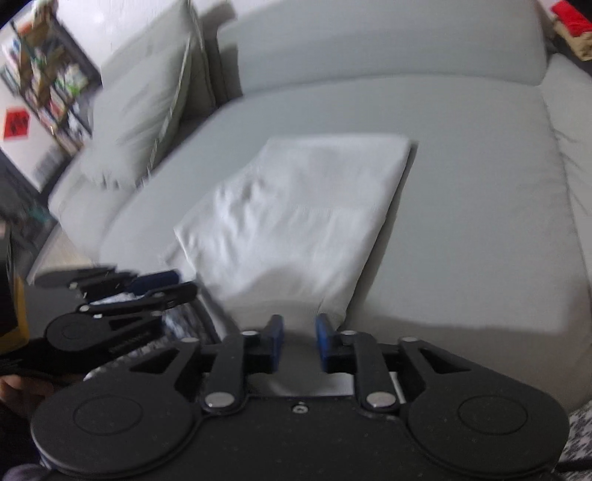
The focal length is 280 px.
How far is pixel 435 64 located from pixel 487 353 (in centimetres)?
53.6

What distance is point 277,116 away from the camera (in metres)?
0.500

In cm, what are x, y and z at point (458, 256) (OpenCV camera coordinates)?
(12.4, -0.2, 19.9)

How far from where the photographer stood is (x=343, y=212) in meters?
0.273

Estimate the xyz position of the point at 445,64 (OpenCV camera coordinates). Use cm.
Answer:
(27.8, -38.3, 39.3)

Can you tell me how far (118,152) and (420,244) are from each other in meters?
0.800

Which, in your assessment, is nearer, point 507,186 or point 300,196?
point 507,186

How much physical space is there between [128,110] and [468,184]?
33.79 inches

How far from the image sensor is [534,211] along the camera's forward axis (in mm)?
194

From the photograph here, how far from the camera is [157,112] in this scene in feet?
1.921

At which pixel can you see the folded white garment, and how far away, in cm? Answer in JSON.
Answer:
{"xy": [296, 218], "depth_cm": 29.0}

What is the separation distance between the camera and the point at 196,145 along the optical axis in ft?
1.895

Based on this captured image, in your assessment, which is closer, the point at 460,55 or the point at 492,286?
the point at 492,286

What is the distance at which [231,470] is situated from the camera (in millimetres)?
37

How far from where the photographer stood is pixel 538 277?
161 mm

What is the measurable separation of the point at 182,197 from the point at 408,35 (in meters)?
0.547

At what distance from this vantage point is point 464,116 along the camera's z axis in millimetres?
314

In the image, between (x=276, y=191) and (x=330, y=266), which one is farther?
(x=276, y=191)
